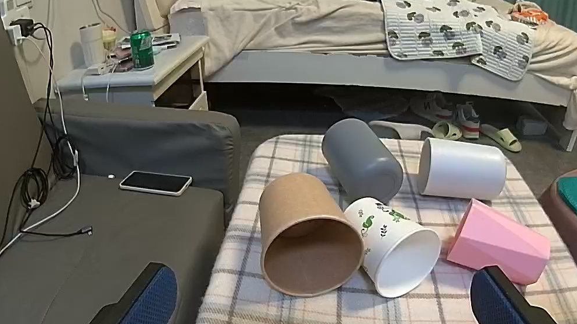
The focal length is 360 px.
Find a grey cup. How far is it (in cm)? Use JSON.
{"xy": [362, 160], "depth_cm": 39.9}
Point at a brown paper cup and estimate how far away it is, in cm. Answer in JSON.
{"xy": [307, 242], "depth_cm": 36.6}
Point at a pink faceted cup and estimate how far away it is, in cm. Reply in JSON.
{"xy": [500, 242], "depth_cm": 30.3}
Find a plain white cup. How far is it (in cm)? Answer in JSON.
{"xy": [462, 169], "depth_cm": 40.3}
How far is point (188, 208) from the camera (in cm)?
70.4
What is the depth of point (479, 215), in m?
0.32
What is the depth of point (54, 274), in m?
0.51
